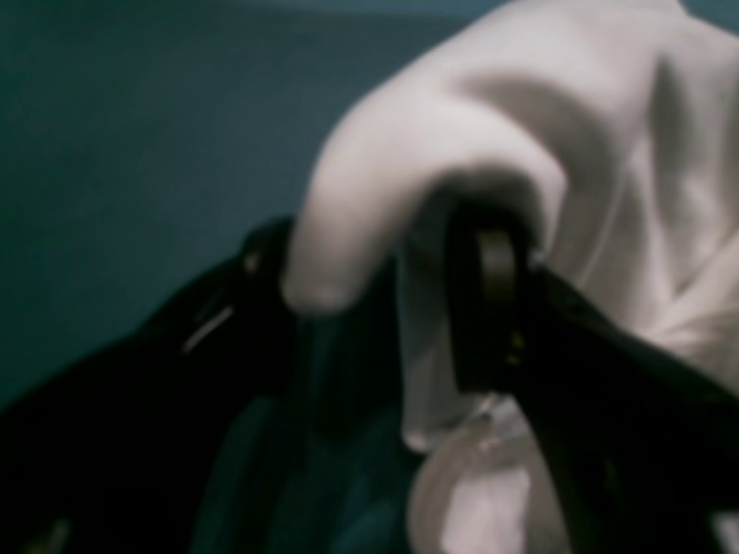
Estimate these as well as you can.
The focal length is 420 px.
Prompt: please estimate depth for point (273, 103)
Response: Roughly 14.6 cm from the viewpoint.

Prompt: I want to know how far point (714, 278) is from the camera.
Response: The camera is 14.6 cm from point (714, 278).

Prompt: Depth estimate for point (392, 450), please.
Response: Approximately 15.5 cm.

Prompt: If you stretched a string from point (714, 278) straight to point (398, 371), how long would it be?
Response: Straight line: 12.1 cm.

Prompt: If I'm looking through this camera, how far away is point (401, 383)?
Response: The camera is 15.4 cm from point (401, 383).

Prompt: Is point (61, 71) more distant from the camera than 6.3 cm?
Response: yep

